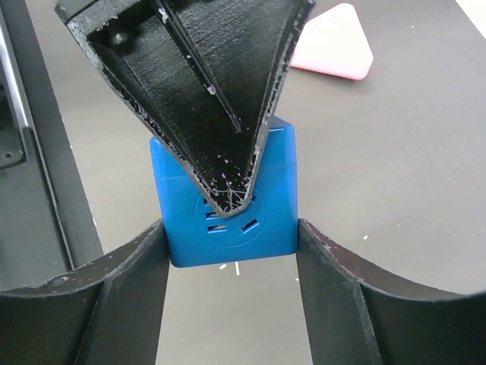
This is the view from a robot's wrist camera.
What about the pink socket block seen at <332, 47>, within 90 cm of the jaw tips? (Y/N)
Y
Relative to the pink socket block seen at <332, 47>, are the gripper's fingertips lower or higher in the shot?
lower
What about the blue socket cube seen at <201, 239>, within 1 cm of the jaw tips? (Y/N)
N
